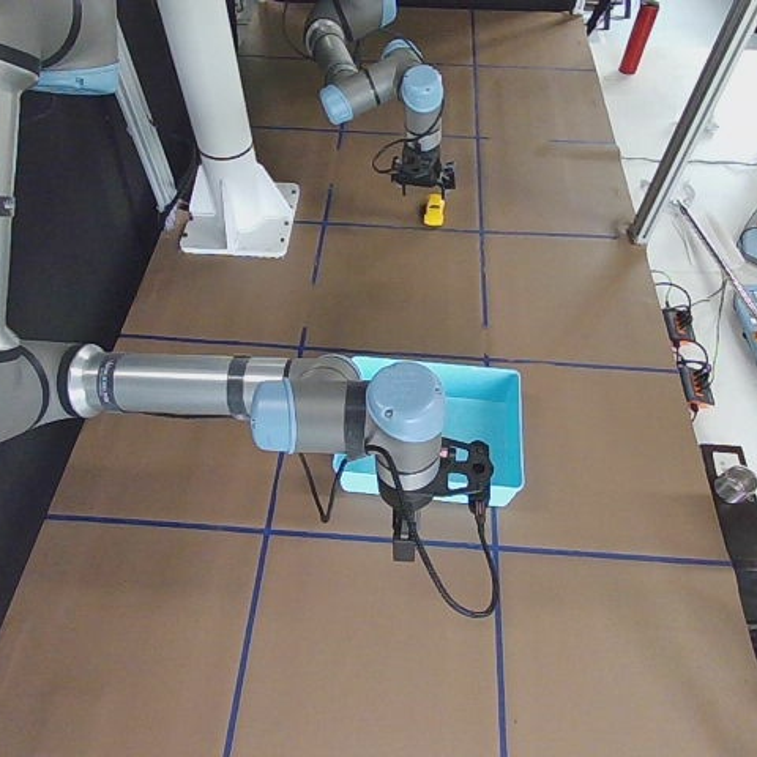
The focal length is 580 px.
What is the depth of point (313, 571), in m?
0.985
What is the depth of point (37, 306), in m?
1.108
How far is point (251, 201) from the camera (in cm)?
139.4
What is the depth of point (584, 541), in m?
1.016
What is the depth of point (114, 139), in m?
1.359
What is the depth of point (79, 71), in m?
0.647
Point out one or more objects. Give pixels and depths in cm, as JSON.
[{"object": "red fire extinguisher", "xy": [641, 29], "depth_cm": 198.4}, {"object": "steel cylinder weight", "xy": [735, 484], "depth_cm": 108.4}, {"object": "aluminium frame post", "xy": [680, 161], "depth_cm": 124.5}]
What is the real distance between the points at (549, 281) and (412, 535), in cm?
86.4
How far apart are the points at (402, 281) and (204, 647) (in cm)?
85.4
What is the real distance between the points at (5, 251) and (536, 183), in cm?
132.9
